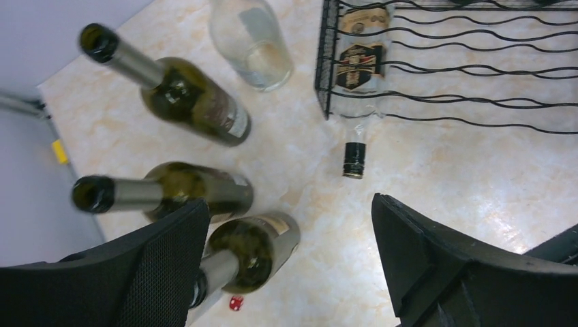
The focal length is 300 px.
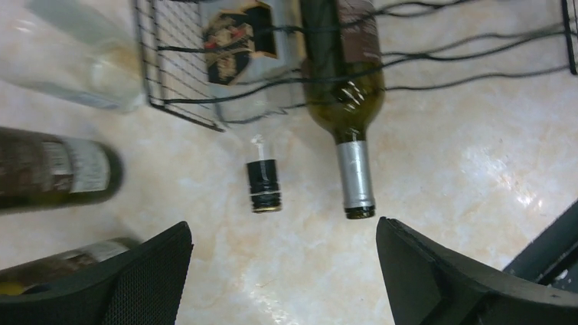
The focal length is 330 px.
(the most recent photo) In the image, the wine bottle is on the left.
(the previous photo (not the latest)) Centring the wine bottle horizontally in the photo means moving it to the right.
